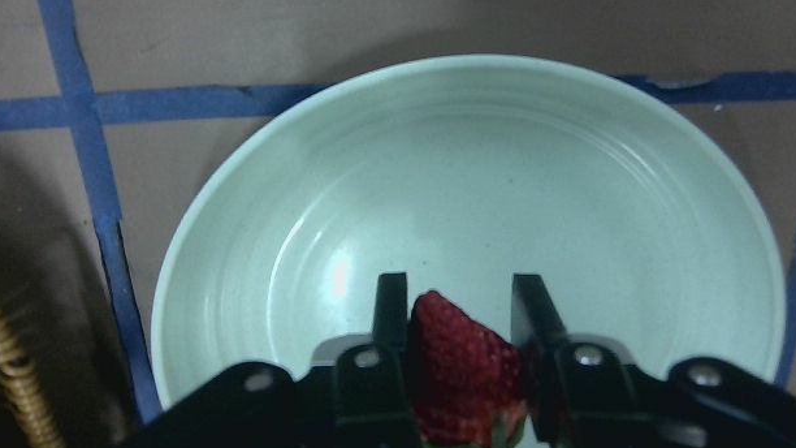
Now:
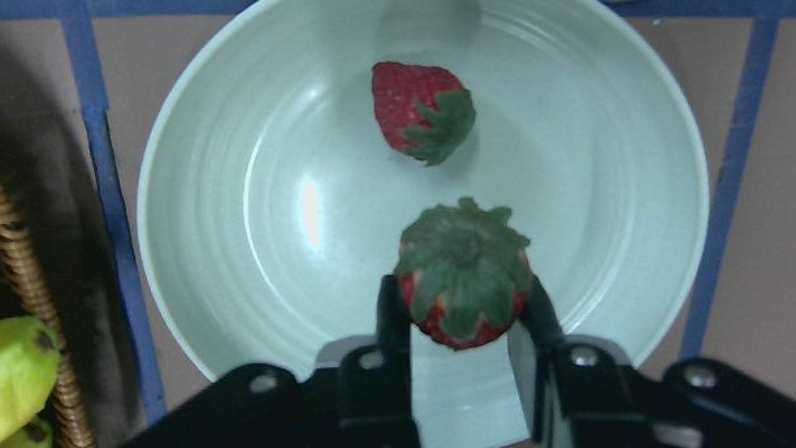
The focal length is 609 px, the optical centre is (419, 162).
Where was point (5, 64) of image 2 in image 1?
[12, 175]
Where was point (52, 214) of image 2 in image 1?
[63, 327]
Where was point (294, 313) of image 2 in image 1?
hidden
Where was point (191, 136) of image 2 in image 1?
[210, 250]
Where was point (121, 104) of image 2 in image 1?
[135, 213]
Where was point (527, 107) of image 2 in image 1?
[576, 204]
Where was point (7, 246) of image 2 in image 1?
[10, 384]
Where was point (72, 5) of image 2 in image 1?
[82, 113]
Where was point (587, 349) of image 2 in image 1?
on the gripper
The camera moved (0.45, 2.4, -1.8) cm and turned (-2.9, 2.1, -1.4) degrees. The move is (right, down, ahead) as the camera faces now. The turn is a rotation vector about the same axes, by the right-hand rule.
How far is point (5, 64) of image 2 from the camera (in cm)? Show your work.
Match in image 1: (12, 175)
Lens distortion: small
With the camera's turn undone = (12, 175) rotated by (2.9, -2.1, 1.4) degrees = (-21, 134)
Disparity in y = 134 - 64 = 70 px
Pixels from centre = 134 - 162 = -28 px
Depth = (focal length * move down - pixels from centre * move ahead) / disparity = (609 * 2.4 - (-28) * (-1.8)) / 70 = (1461.6 - 50.4) / 70 = 1411.2 / 70 = 20.2 cm
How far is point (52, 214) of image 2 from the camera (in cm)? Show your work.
Match in image 1: (63, 327)
Lens distortion: small
With the camera's turn undone = (63, 327) rotated by (2.9, -2.1, 1.4) degrees = (33, 289)
Disparity in y = 289 - 214 = 75 px
Pixels from centre = 289 - 162 = 127 px
Depth = (focal length * move down - pixels from centre * move ahead) / disparity = (609 * 2.4 - 127 * (-1.8)) / 75 = (1461.6 - (-228.6)) / 75 = 1690.2 / 75 = 22.5 cm
